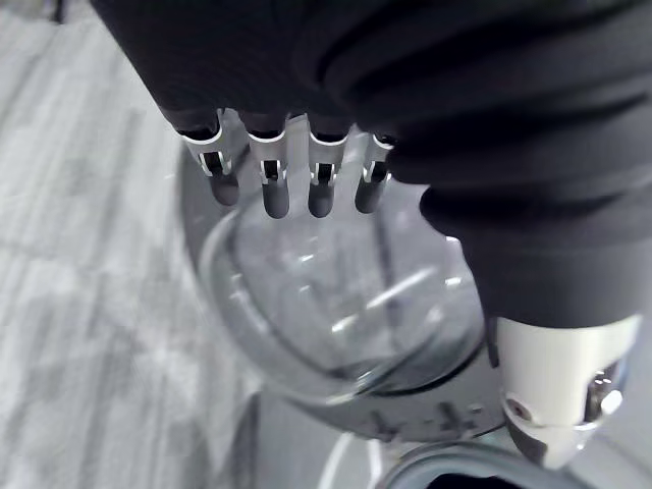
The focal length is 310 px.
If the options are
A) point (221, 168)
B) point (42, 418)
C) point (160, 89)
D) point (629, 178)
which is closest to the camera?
point (629, 178)

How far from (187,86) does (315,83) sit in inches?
1.33

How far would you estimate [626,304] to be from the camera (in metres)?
0.062

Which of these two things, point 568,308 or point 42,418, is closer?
point 568,308

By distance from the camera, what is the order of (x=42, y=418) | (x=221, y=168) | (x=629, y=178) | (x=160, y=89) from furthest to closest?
(x=42, y=418), (x=221, y=168), (x=160, y=89), (x=629, y=178)

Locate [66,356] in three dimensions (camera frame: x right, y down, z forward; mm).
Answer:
(-398, 150, 463)

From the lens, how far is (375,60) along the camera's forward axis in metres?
0.053

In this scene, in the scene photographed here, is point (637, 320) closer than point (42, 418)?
Yes

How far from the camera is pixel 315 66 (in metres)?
0.060

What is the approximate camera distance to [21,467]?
0.398m

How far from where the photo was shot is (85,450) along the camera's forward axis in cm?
43.9

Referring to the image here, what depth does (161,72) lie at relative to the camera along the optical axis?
72mm

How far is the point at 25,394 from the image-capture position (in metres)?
0.424

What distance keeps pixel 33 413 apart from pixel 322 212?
0.528 m

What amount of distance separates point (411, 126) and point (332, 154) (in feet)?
0.303

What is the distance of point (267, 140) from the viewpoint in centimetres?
13.6

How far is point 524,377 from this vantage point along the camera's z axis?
0.081m

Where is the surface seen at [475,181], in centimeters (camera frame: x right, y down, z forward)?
(2.7, -1.4, 5.9)

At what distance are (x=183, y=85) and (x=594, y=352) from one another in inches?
4.53

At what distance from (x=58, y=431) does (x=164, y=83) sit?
1.875 feet

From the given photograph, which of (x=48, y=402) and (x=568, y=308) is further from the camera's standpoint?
(x=48, y=402)

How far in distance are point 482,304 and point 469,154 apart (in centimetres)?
4.2

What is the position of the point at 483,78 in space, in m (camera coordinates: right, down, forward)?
(0.023, -0.028, 0.048)
